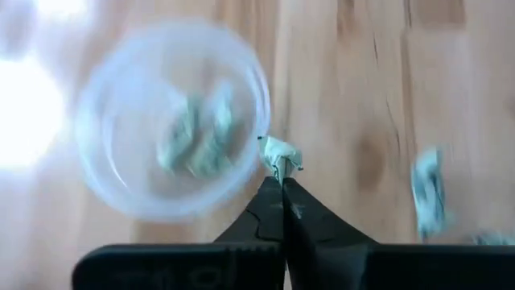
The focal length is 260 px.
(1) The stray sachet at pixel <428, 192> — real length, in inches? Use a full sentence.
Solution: At full length, the stray sachet at pixel <428, 192> measures close to 2.0 inches.
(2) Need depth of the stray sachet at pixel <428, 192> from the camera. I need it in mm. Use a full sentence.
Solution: Measured from the camera, the stray sachet at pixel <428, 192> is 159 millimetres away.
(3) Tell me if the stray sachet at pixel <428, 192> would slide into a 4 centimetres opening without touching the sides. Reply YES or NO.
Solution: YES
